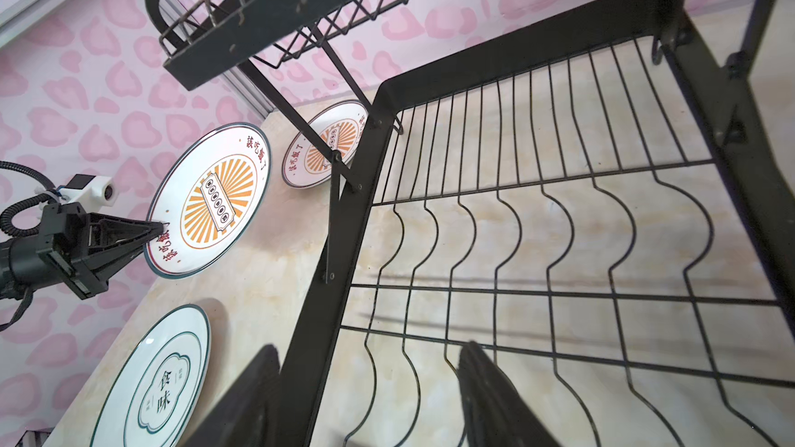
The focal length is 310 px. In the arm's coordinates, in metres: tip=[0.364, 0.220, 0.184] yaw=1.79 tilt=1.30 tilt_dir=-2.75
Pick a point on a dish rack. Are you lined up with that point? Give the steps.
Dish rack: pixel (567, 111)
Spot straight below the gripper: (500, 436)
Gap right in the picture ~ 0.141 m
Gap up in the picture ~ 0.229 m
Picture right, in the arm's axes = (cos(yaw), sin(yaw)) = (cos(1.79), sin(1.79)) = (-0.217, 0.976)
Picture up, in the arm's axes = (-sin(yaw), cos(yaw)) = (-0.976, -0.217)
Move = gap right * picture right + gap up * picture up = 0.141 * (-0.217, 0.976) + 0.229 * (-0.976, -0.217) = (-0.254, 0.088) m
Target = tip + move = (0.364, 0.220) + (-0.254, 0.088) = (0.110, 0.308) m
Length of the move = sqrt((-0.254)**2 + 0.088**2) = 0.269 m
Lined up (within 0.02 m)? 0.269 >= 0.02, so no
